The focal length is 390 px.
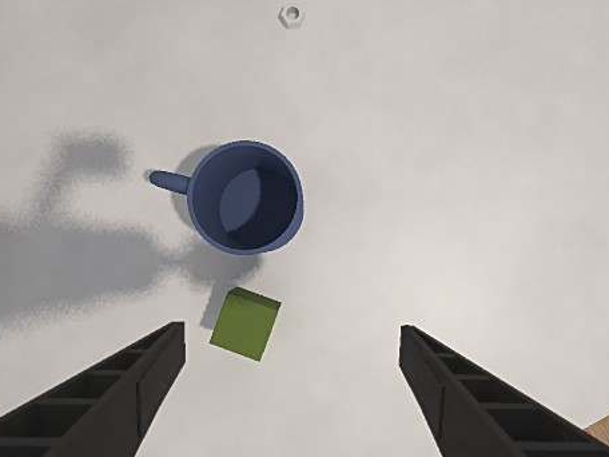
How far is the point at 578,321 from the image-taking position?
30.1cm

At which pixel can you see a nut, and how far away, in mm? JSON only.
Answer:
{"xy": [293, 10], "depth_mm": 309}

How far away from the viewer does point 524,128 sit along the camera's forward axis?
0.307 metres

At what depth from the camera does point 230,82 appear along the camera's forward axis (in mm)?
311

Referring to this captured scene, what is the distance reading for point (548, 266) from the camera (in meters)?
0.303

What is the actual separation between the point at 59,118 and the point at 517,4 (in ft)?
1.254

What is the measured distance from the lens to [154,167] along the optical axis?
1.015ft

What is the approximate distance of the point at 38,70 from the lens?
1.028 ft

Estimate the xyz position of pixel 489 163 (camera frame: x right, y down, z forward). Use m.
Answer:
(0.147, -0.052, 0.307)

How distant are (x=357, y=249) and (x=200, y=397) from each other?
0.547 feet

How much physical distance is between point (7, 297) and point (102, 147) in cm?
13.8

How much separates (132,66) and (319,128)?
160mm

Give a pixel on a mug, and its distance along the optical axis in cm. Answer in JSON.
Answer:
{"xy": [241, 197], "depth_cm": 30.4}

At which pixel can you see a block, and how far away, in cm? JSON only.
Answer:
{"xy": [245, 322], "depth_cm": 26.7}

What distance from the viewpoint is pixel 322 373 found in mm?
302

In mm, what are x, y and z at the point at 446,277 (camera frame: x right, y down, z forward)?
(111, 38, 303)

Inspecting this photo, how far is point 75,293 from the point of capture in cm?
30.6
